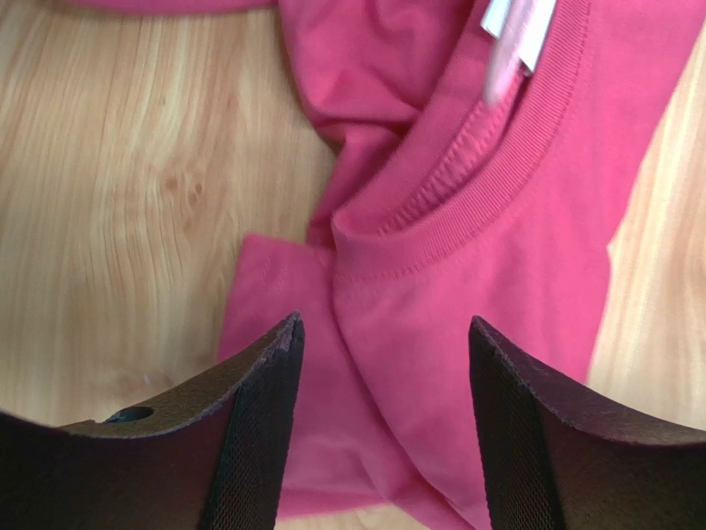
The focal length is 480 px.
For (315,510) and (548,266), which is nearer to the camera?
(548,266)

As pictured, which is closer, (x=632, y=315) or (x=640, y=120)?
(x=640, y=120)

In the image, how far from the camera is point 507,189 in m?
0.17

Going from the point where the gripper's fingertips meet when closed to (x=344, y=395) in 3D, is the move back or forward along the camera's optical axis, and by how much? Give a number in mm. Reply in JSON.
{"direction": "forward", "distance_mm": 39}

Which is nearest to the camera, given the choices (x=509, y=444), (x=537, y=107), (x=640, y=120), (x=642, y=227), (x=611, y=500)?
(x=611, y=500)

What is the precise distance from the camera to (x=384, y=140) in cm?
18.9

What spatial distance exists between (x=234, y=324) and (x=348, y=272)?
0.05m

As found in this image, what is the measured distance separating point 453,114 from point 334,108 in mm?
49

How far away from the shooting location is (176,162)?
0.684 feet

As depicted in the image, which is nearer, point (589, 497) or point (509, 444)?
point (589, 497)

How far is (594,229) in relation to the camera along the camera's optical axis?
19.0cm

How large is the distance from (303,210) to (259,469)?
130 millimetres

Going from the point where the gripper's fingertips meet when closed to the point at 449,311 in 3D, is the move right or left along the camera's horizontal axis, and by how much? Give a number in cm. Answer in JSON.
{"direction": "right", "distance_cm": 2.7}

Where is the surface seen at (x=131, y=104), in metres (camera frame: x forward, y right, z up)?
(0.205, -0.092, 0.067)

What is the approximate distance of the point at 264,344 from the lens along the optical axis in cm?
11.9

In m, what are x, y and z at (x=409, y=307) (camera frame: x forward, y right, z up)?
(0.182, 0.022, -0.016)

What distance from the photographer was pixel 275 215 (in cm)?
21.2

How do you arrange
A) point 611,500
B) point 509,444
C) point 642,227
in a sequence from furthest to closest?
1. point 642,227
2. point 509,444
3. point 611,500

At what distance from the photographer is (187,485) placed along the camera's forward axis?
6.5cm

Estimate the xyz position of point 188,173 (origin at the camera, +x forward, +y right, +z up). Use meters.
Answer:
(0.209, -0.070, 0.039)

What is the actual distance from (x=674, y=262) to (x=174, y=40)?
24.7 centimetres

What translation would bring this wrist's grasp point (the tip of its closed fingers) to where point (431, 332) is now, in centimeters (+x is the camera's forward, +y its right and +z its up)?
(3.6, 2.0, -0.6)

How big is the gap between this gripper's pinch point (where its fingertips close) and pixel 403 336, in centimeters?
3.8

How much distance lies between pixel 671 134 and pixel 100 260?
263mm

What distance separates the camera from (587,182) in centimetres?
18.4

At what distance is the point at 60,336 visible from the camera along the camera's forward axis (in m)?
0.22

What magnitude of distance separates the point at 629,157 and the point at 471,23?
0.09 meters
